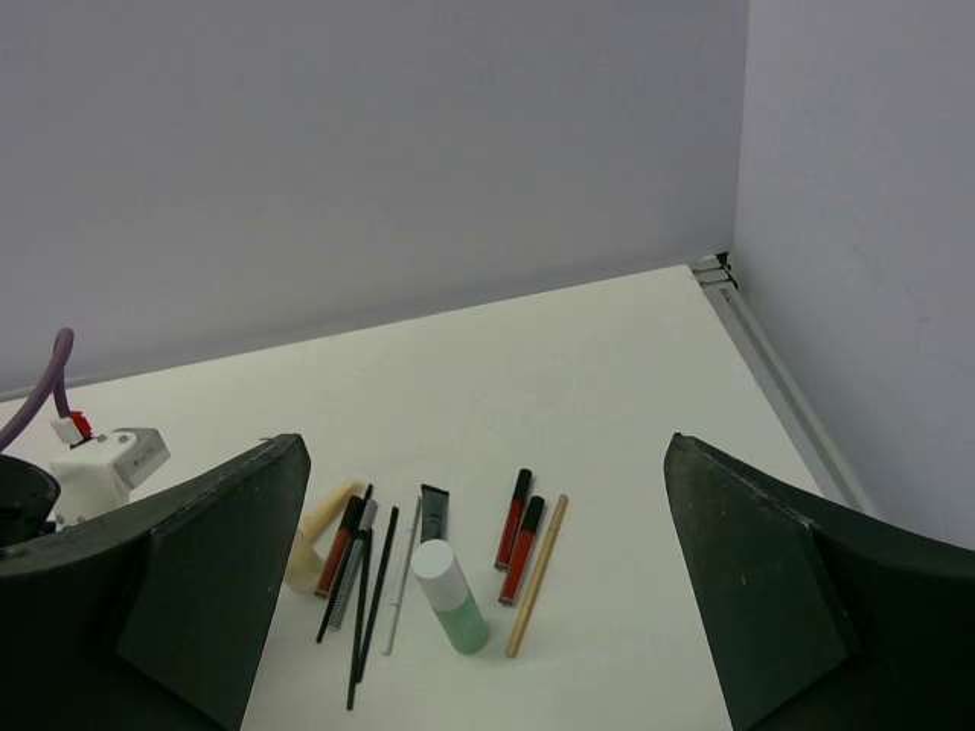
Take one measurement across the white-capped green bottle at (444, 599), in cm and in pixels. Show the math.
Actual size ≈ 2.8 cm
Edge pixels: (431, 606), (467, 588)
Size in the image = sqrt((467 - 431)^2 + (606 - 588)^2) = 40 px
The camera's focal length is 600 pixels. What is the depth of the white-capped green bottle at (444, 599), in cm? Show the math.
Depth = focal length * actual size / size in the image = 600 * 2.8 / 40 = 42.0 cm
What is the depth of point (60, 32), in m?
0.600
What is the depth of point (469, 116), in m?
0.678
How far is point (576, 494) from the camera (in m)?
0.553
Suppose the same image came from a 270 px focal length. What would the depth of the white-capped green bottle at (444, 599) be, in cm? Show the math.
Depth = focal length * actual size / size in the image = 270 * 2.8 / 40 = 18.9 cm
